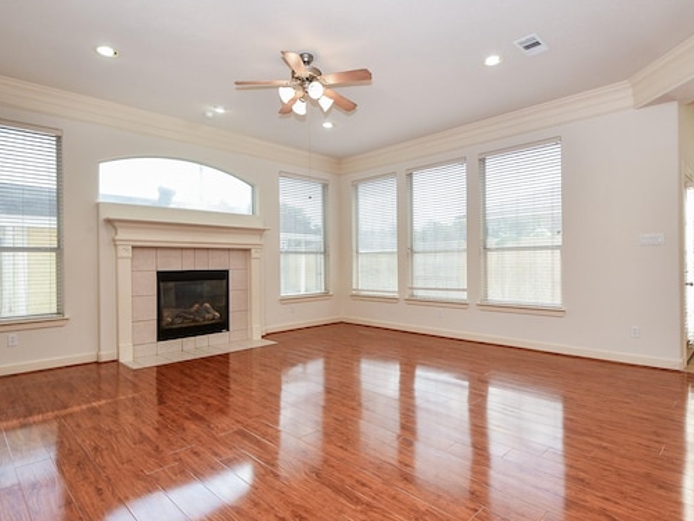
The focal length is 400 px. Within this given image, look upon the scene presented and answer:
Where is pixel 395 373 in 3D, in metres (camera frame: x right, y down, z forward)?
(0.51, 1.19, 4.17)

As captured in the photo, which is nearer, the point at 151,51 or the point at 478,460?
the point at 478,460

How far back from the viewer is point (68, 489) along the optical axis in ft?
6.82

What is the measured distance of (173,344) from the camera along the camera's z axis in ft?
17.5

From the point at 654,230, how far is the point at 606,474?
3.19 meters

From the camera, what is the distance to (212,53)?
372 centimetres

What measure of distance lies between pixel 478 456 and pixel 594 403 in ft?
4.90

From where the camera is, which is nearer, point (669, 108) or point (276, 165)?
point (669, 108)

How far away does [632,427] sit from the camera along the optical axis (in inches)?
107

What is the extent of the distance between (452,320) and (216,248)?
12.0 ft

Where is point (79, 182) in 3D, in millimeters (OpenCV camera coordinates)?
(-3085, -899, 4742)

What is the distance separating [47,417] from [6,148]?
296 cm

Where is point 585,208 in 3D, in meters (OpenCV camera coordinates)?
(2.83, -0.61, 4.72)

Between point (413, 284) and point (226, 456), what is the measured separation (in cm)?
468

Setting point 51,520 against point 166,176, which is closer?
point 51,520

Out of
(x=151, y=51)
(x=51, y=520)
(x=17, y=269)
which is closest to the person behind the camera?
(x=51, y=520)

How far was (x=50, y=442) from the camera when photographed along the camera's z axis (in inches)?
104

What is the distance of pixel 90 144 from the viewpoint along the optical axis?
15.9 ft

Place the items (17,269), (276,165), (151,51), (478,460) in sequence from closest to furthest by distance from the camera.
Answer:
(478,460) → (151,51) → (17,269) → (276,165)

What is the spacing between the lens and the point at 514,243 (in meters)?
5.37

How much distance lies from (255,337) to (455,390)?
346 cm

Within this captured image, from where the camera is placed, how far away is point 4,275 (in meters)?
4.30

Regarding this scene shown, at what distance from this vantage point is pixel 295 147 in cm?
680
